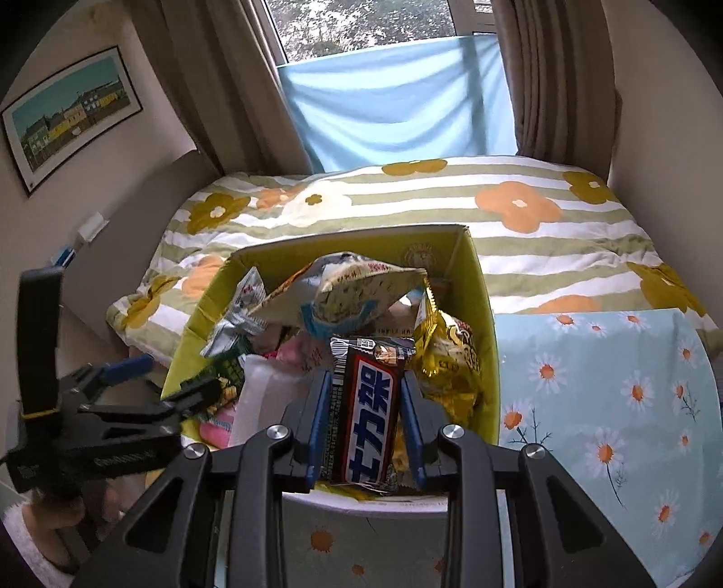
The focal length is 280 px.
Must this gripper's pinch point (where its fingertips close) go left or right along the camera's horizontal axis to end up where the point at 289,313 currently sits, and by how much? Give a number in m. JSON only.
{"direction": "left", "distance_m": 0.061}

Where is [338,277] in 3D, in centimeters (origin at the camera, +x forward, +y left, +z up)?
(18.6, 1.6, 2.1)

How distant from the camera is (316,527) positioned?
221 millimetres

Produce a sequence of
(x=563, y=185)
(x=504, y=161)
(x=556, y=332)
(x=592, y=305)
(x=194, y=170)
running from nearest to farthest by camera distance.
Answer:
1. (x=556, y=332)
2. (x=592, y=305)
3. (x=563, y=185)
4. (x=504, y=161)
5. (x=194, y=170)

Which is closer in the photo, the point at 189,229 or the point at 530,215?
the point at 530,215

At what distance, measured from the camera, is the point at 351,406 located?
106mm

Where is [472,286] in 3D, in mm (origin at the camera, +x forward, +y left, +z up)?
(233, -99, 20)

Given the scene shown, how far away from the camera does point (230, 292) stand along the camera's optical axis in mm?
339

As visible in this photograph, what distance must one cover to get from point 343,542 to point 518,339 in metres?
0.31

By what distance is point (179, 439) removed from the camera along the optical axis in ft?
0.32

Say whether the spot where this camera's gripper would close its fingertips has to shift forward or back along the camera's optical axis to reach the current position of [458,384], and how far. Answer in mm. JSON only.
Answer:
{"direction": "forward", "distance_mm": 55}

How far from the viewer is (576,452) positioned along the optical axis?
7.72 inches

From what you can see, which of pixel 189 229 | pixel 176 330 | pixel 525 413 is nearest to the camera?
pixel 525 413

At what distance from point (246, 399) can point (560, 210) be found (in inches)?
37.80

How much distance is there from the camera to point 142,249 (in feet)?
3.00

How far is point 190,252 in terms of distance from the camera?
3.025ft

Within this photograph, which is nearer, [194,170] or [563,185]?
[563,185]

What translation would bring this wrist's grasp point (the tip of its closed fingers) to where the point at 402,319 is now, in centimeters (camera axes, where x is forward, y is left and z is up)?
(12.5, -3.6, 2.7)

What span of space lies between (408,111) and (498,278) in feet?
3.36

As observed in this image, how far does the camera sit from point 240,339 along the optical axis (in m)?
0.28

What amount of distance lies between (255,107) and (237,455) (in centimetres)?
148.7

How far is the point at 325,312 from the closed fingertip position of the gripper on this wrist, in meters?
0.08

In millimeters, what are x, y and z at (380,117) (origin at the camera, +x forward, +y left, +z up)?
(1140, -94, 952)

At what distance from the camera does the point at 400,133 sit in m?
1.19

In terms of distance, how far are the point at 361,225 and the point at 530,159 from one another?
79.3cm

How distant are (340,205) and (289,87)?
2.683 ft

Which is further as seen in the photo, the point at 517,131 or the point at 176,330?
the point at 517,131
